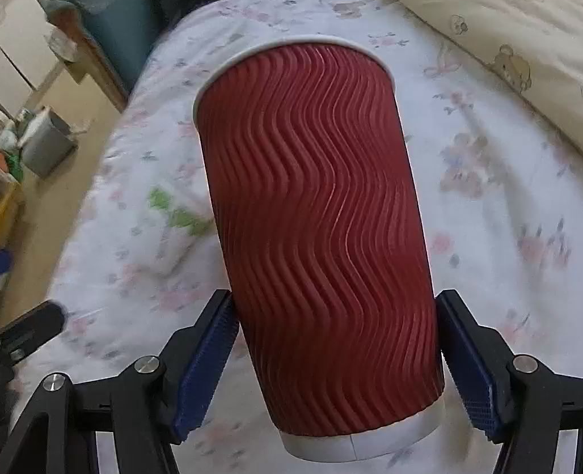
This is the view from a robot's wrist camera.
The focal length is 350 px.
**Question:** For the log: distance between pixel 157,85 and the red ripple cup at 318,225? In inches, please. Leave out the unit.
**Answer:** 18.7

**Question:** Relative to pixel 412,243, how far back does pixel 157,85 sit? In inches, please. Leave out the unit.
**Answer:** 14.1

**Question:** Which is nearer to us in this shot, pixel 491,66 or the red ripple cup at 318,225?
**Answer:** red ripple cup at 318,225

